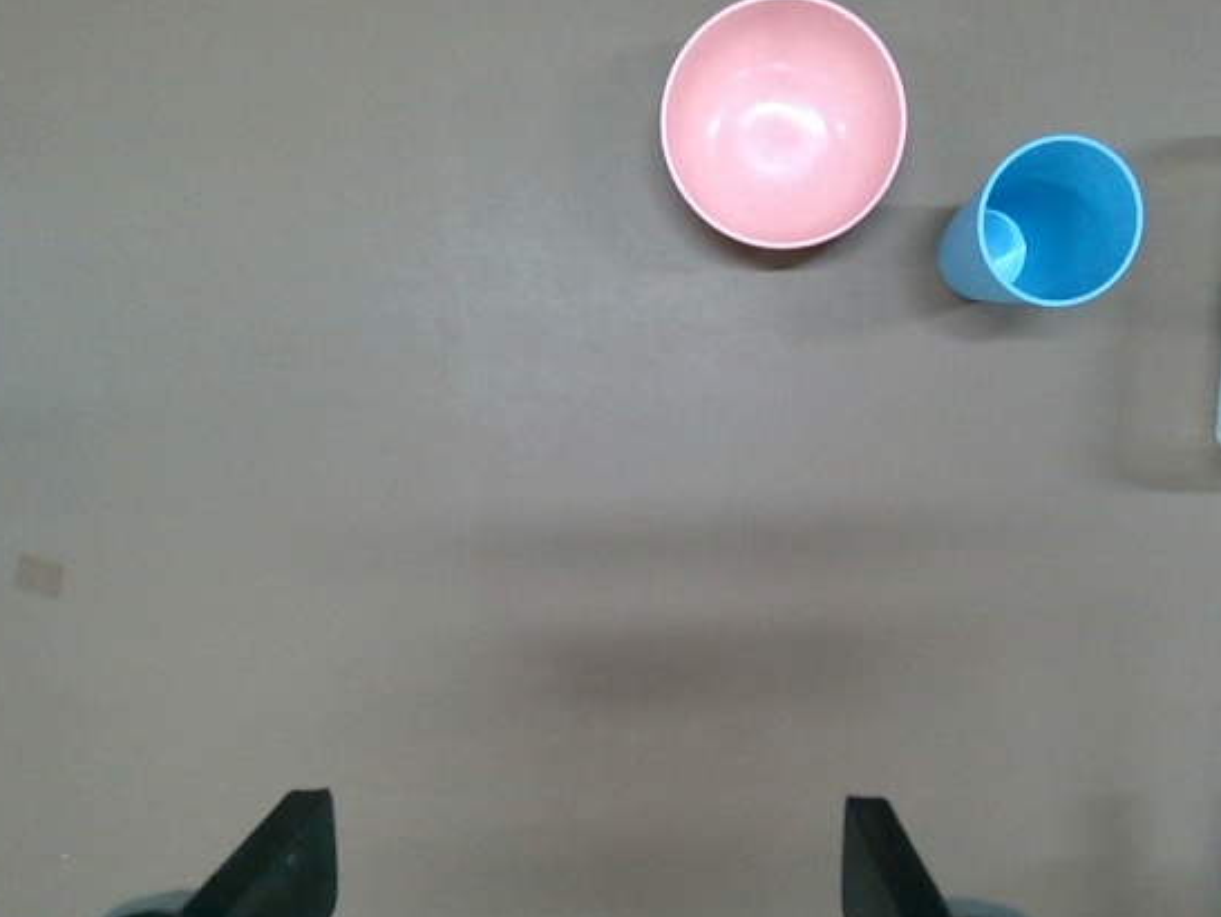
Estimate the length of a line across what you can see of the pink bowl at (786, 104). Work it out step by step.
Physical span ≈ 13.5 cm
Edge pixels: (660, 120), (904, 120)
Span in the image = 904 - 660 = 244 px
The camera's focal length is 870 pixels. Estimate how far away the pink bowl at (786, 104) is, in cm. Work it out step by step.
Distance from the camera = focal length · physical span / span in the image = 870 · 13.5 / 244 = 48.1 cm
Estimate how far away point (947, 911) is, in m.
0.117
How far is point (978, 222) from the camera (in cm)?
43.7
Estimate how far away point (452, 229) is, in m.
0.532
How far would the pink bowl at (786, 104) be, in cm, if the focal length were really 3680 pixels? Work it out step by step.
Distance from the camera = focal length · physical span / span in the image = 3680 · 13.5 / 244 = 203.6 cm
